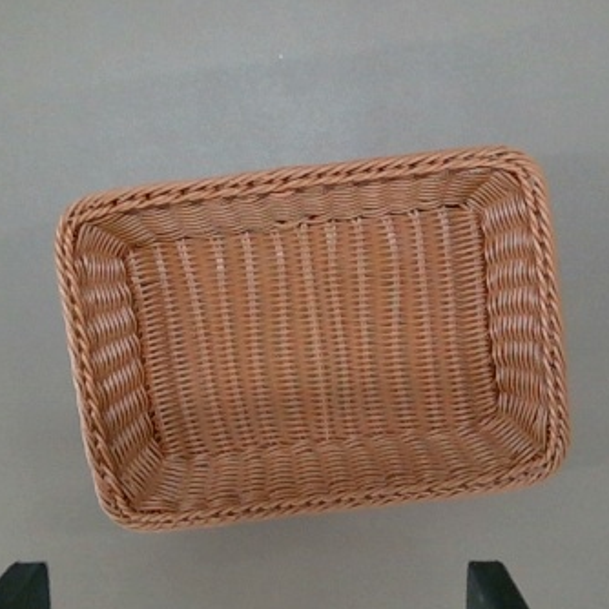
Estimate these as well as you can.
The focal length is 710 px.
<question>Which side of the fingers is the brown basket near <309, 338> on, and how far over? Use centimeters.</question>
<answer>Probably 1.3 centimeters to the right.</answer>
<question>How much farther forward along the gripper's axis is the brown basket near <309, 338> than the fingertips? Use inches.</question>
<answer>15.1 inches ahead.</answer>
